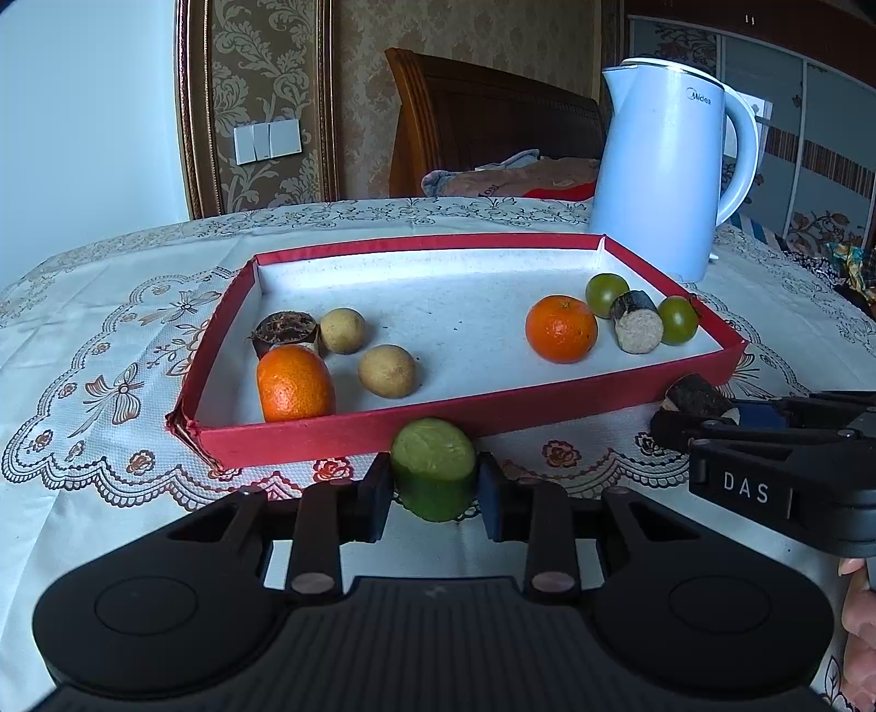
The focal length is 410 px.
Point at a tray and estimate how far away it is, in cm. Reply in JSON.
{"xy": [454, 300], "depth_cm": 30.8}
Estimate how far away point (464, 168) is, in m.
1.237
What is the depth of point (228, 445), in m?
0.156
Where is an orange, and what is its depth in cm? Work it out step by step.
Pixel: (561, 325)
Edges: (558, 363), (564, 295)
Size in the image = sqrt((564 - 558)^2 + (363 - 295)^2) = 68 px
True size: about 4.0 cm
Distance = focal length * true size / size in the image = 410 * 4.0 / 68 = 24.1 cm
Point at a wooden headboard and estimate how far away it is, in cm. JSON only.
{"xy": [464, 117], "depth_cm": 118.5}
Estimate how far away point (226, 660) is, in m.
0.039
